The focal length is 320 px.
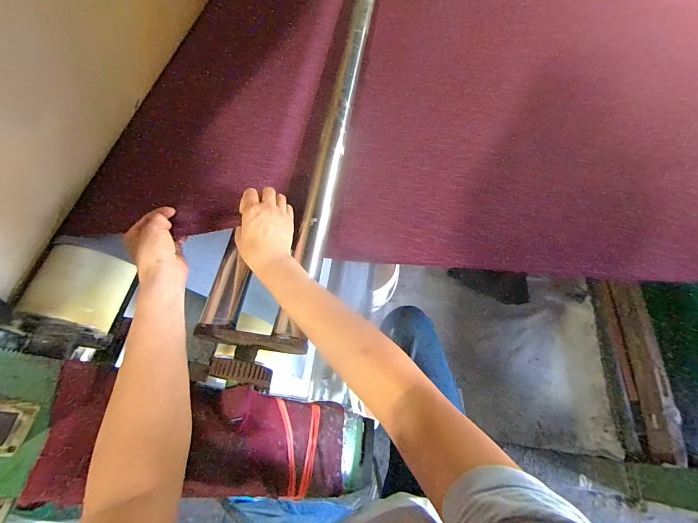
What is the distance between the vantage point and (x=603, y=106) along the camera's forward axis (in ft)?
4.516

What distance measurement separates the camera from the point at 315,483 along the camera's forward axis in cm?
48.6

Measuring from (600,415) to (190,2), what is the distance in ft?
6.621

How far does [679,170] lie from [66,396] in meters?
1.990

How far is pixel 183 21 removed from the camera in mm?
750

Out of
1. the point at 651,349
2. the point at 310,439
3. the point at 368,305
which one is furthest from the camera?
the point at 651,349

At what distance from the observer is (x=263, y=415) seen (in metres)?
0.431

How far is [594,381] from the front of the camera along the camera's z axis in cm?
142.2

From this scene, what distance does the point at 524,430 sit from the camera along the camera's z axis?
1366 millimetres

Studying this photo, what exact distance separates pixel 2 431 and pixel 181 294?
190 mm

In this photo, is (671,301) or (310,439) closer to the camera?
(310,439)

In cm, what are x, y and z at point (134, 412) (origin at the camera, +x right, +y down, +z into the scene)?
(-21.6, 15.3, 32.5)

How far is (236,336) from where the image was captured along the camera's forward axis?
1.383ft

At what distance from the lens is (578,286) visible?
154.0 centimetres

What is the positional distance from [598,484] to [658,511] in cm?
19.0

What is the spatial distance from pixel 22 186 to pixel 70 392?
0.907 ft

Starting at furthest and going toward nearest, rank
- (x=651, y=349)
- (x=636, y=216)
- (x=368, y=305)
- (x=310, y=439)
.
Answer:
(x=636, y=216) → (x=651, y=349) → (x=368, y=305) → (x=310, y=439)

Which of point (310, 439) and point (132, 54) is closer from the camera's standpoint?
point (310, 439)

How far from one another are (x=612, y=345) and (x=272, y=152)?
5.410 ft

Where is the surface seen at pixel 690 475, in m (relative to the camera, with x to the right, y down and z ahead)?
(1.217, 0.766, 1.156)

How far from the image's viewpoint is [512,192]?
1.616 metres

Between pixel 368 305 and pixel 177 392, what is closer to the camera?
pixel 177 392

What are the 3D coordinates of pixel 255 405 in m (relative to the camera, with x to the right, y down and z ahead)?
(-0.124, 0.190, 0.425)
